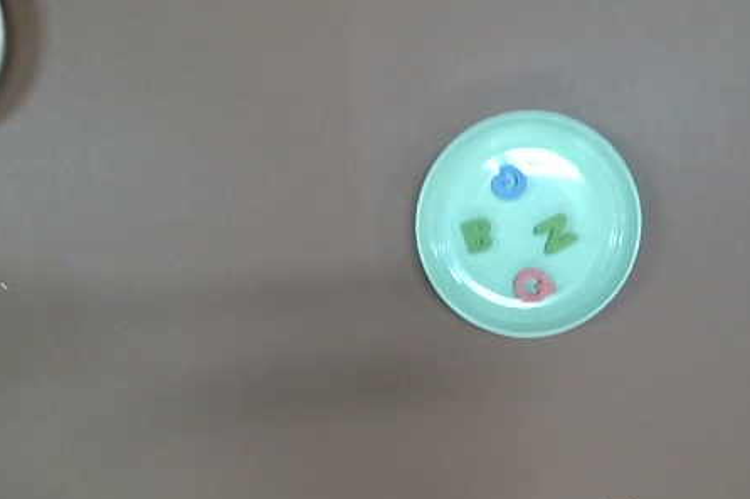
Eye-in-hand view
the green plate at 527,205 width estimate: 199 mm
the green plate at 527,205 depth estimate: 591 mm
